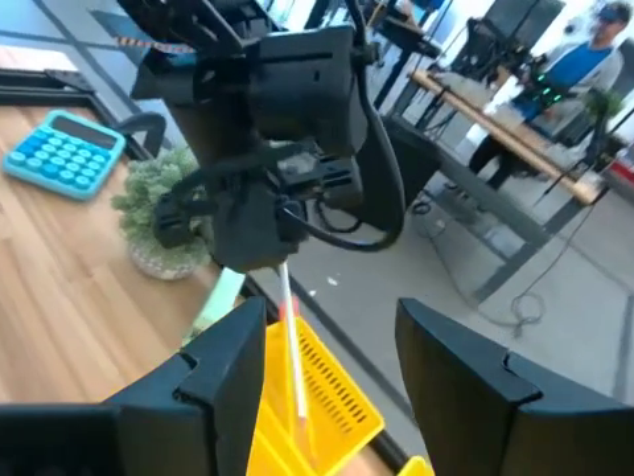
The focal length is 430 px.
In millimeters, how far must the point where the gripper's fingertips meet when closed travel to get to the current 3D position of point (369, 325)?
1908

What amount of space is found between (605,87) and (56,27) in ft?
11.638

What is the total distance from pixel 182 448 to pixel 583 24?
369.6 centimetres

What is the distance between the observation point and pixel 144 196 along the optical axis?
0.453 meters

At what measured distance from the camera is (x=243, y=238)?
312 mm

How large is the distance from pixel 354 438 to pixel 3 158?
1.803 ft

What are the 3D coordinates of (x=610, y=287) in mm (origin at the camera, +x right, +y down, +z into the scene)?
(2632, 445, 3950)

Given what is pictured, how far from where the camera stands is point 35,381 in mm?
362

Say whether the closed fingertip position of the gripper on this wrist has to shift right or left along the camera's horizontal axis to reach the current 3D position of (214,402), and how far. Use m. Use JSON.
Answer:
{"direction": "left", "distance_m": 0.019}

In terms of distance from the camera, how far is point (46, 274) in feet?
1.454

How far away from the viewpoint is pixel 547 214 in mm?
2732

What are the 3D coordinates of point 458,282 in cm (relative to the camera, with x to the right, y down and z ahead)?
(86.4, 27.1, 266.5)

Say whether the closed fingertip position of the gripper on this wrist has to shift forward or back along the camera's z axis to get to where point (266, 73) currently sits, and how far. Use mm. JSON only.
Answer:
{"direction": "forward", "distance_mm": 155}

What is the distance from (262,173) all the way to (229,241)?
0.182 feet

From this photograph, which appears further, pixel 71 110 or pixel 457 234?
pixel 457 234

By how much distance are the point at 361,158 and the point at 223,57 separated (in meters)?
2.169

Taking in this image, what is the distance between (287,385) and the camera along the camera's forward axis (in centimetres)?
46.5

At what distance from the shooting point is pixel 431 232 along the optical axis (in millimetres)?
3012

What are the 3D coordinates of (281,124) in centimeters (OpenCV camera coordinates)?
(-2.3, -7.2, 27.3)

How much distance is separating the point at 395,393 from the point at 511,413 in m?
1.801

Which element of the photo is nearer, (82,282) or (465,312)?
(82,282)

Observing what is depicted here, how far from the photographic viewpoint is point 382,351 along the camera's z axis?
6.192ft

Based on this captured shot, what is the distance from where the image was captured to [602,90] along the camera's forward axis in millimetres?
2858

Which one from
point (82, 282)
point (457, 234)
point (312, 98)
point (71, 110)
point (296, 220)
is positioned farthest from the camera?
point (457, 234)

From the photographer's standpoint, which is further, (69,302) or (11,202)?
(11,202)

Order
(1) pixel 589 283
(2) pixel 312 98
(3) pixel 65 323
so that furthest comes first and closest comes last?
(1) pixel 589 283
(3) pixel 65 323
(2) pixel 312 98

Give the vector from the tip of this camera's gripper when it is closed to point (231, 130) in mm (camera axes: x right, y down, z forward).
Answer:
(-64, -93, 185)
